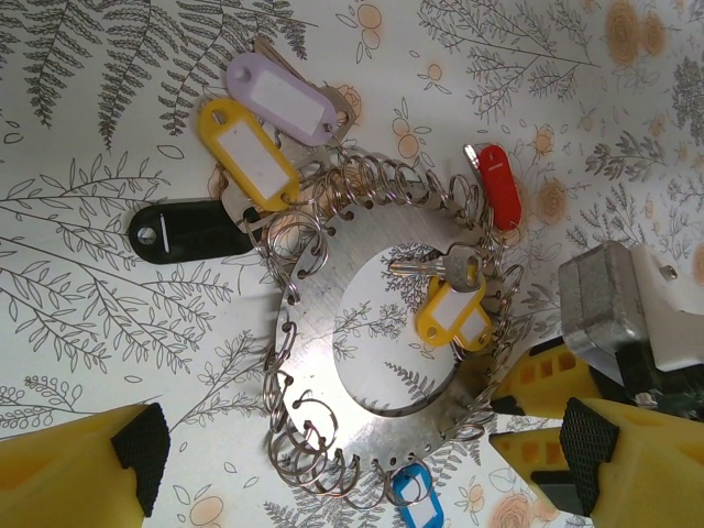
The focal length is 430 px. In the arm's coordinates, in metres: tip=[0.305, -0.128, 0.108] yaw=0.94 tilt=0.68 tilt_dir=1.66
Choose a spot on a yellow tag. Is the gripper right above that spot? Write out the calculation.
Yellow tag: at (238, 142)
Where the gripper would land: (242, 345)
Gap right in the picture ~ -0.002 m
Gap up in the picture ~ 0.081 m
Picture right, in the arm's axes = (cos(yaw), sin(yaw)) = (cos(0.94), sin(0.94)) = (0.590, 0.808)
Picture up, in the arm's axes = (-sin(yaw), cos(yaw)) = (-0.808, 0.590)
Move = gap right * picture right + gap up * picture up = -0.002 * (0.590, 0.808) + 0.081 * (-0.808, 0.590) = (-0.067, 0.046) m
New position = tip + move = (0.305, -0.128) + (-0.067, 0.046) = (0.238, -0.082) m
Length of the move = sqrt((-0.067)**2 + 0.046**2) = 0.081 m
Lined up (within 0.02 m)? 0.081 >= 0.02, so no
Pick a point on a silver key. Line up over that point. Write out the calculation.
Silver key: at (453, 266)
Where the gripper would land: (242, 345)
Gap right in the picture ~ 0.108 m
Gap up in the picture ~ 0.029 m
Picture right, in the arm's axes = (cos(yaw), sin(yaw)) = (cos(0.94), sin(0.94)) = (0.590, 0.808)
Picture up, in the arm's axes = (-sin(yaw), cos(yaw)) = (-0.808, 0.590)
Move = gap right * picture right + gap up * picture up = 0.108 * (0.590, 0.808) + 0.029 * (-0.808, 0.590) = (0.040, 0.104) m
New position = tip + move = (0.305, -0.128) + (0.040, 0.104) = (0.345, -0.024) m
Length of the move = sqrt(0.040**2 + 0.104**2) = 0.111 m
Lined up to begin with (within 0.02 m)? 0.111 >= 0.02, so no
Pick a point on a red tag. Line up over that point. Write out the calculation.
Red tag: at (499, 186)
Where the gripper would land: (242, 345)
Gap right in the picture ~ 0.142 m
Gap up in the picture ~ 0.072 m
Picture right, in the arm's axes = (cos(yaw), sin(yaw)) = (cos(0.94), sin(0.94)) = (0.590, 0.808)
Picture up, in the arm's axes = (-sin(yaw), cos(yaw)) = (-0.808, 0.590)
Move = gap right * picture right + gap up * picture up = 0.142 * (0.590, 0.808) + 0.072 * (-0.808, 0.590) = (0.026, 0.157) m
New position = tip + move = (0.305, -0.128) + (0.026, 0.157) = (0.331, 0.029) m
Length of the move = sqrt(0.026**2 + 0.157**2) = 0.159 m
Lined up to begin with (within 0.02 m)? 0.159 >= 0.02, so no
